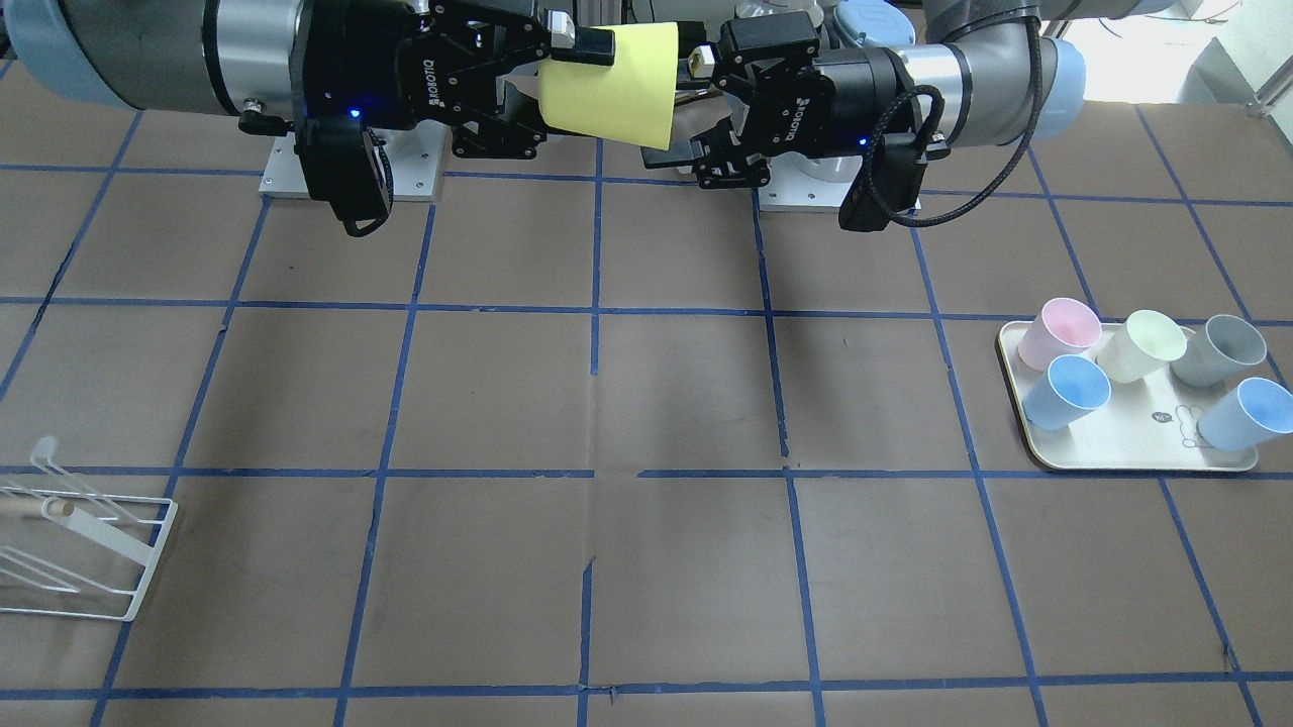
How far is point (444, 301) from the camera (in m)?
0.964
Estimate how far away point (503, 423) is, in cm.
87.8
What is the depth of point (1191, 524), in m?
0.857
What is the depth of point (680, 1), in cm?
238.4
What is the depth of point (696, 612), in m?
0.774
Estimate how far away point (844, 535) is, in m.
0.829
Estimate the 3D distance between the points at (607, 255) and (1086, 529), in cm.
70.6
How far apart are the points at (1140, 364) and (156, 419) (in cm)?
123.5
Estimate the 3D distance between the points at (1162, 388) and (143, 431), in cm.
130.6
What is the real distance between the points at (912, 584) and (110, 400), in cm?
99.1
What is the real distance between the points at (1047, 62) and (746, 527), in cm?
54.9
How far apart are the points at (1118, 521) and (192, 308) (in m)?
1.214
